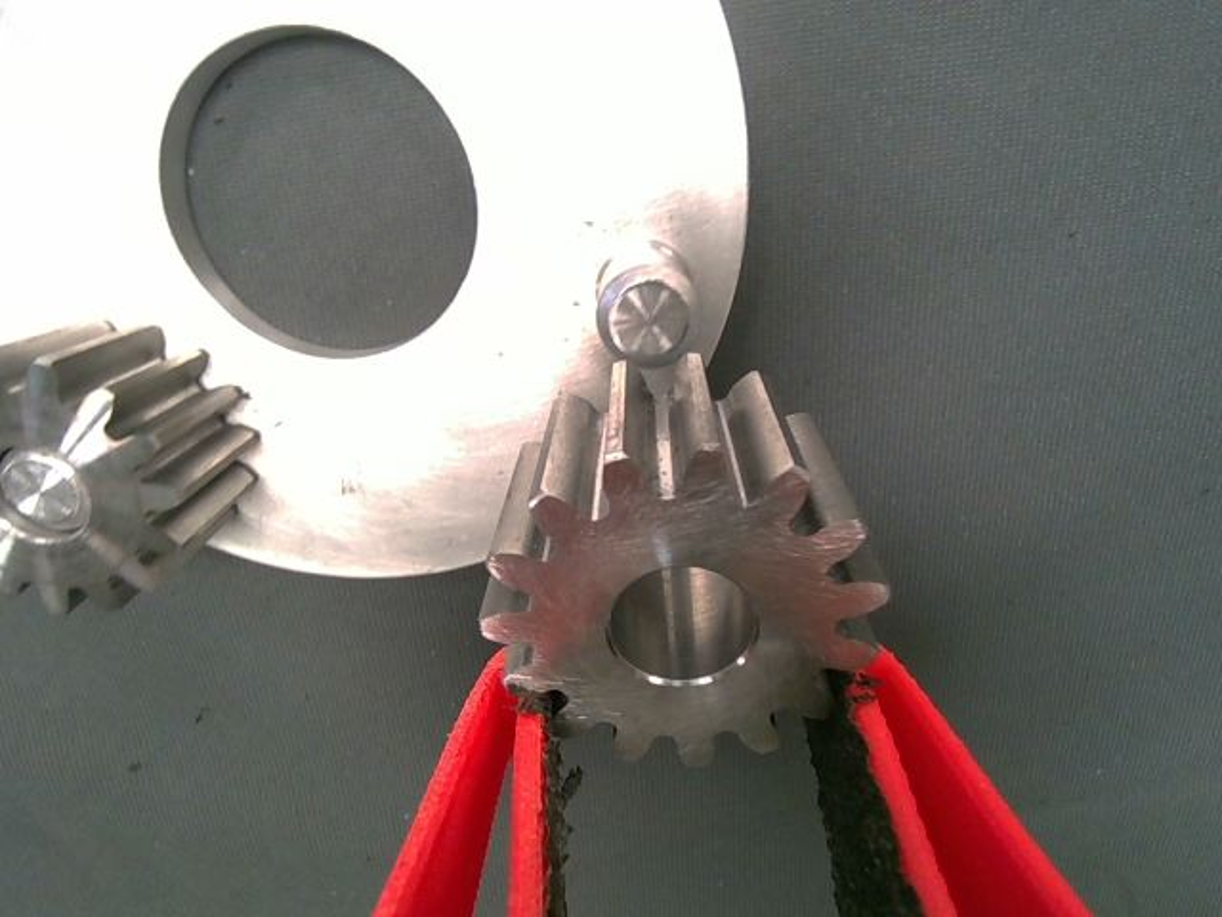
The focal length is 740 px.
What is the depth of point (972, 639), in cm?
15.8
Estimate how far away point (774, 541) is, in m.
0.070
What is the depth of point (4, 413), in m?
0.101
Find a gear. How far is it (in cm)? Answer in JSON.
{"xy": [121, 472], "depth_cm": 10.5}
